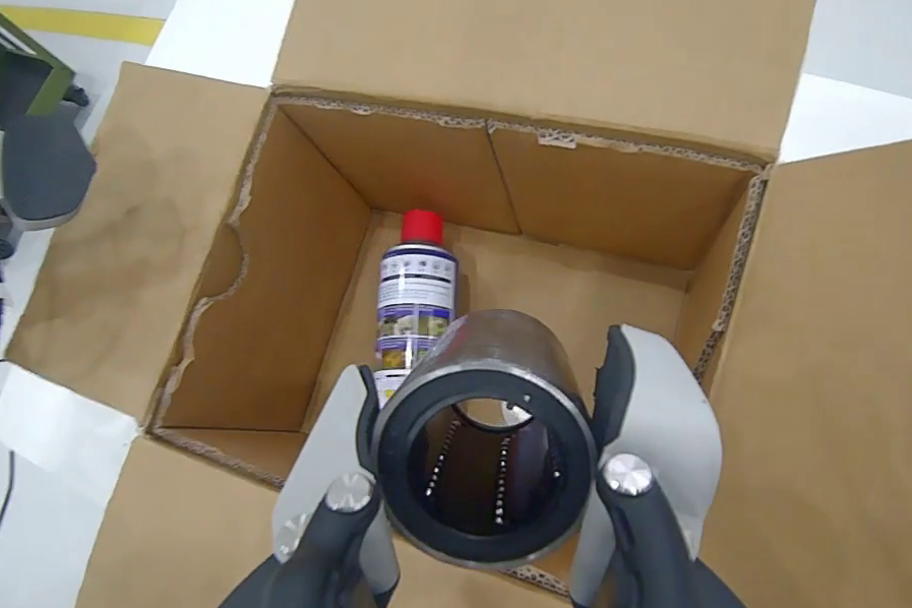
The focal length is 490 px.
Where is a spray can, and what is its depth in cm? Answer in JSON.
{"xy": [419, 272], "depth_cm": 36.4}
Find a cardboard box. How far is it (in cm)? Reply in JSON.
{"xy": [885, 321], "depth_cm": 17.8}
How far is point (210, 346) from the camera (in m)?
0.32
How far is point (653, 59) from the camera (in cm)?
24.9
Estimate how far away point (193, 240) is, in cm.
30.4
